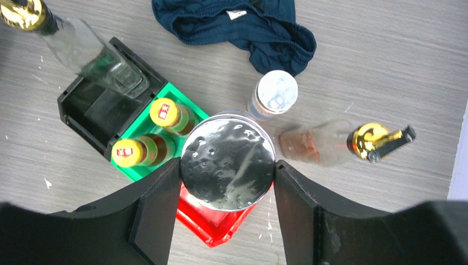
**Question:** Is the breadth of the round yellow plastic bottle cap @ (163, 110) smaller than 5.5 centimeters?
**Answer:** Yes.

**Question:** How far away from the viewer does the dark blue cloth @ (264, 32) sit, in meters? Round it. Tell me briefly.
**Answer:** The depth of the dark blue cloth @ (264, 32) is 0.43 meters.

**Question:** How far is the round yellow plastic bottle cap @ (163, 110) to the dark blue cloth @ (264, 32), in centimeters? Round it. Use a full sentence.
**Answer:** The estimated distance from the dark blue cloth @ (264, 32) to the round yellow plastic bottle cap @ (163, 110) is 26 centimeters.

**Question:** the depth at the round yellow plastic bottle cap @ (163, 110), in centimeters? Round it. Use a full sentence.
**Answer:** Relative to the camera, the round yellow plastic bottle cap @ (163, 110) sits at a depth of 28 centimeters.

